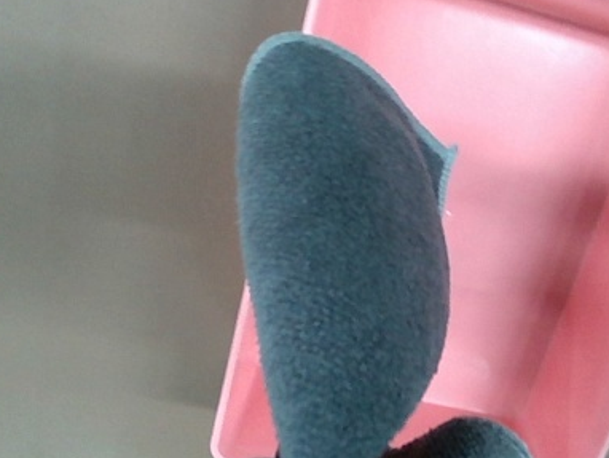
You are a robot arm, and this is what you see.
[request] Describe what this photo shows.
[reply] A dark blue-green fuzzy cloth with a lighter stitched edge is seen close up, in front of a pink tray or bin. The bin rests on a plain grey surface, and there is another dark fuzzy patch at the bottom edge of the view.
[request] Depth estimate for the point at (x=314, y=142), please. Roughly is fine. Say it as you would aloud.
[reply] six inches
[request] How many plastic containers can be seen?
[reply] There is one plastic container.
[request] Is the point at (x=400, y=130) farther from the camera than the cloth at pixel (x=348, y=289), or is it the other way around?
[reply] the point at (x=400, y=130)
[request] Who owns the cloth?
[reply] The photo can't tell that.
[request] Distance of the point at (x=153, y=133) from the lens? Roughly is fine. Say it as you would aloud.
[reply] seventeen inches
